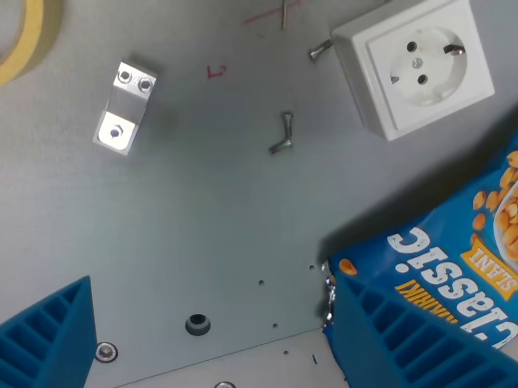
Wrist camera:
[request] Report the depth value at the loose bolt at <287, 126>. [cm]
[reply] It's about 37.3 cm away.
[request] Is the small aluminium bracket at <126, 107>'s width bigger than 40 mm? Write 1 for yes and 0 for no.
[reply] 0
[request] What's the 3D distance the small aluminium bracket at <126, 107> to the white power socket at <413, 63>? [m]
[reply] Approximately 0.162 m.
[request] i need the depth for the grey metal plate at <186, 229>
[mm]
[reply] 401 mm, roughly.
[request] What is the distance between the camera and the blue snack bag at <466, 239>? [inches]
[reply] The camera is 14.4 in from the blue snack bag at <466, 239>.
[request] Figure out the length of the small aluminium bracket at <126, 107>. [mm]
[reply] It comes to about 52 mm.
